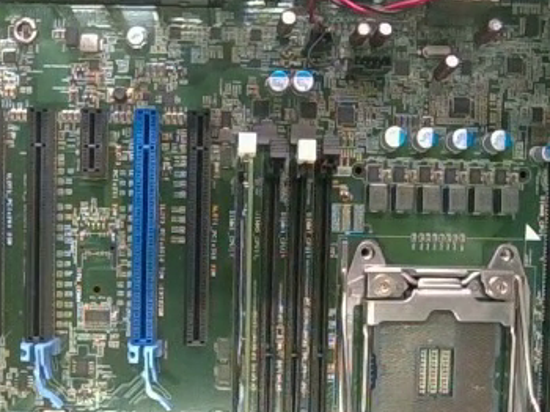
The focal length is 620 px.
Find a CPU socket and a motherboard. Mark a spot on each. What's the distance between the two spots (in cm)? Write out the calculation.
CPU socket: pixel (436, 373), depth ≈ 24.5 cm
Motherboard: pixel (167, 227), depth ≈ 24.5 cm
Difference across the image ≈ 12.1 cm
Depth difference = 24.5 - 24.5 = 0.0 cm
Total distance = √(difference across the image² + depth difference²) = √(12.1² + 0.0²) = 12.1 cm
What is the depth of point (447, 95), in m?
0.245
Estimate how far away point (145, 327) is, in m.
0.239
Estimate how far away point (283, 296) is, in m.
0.245
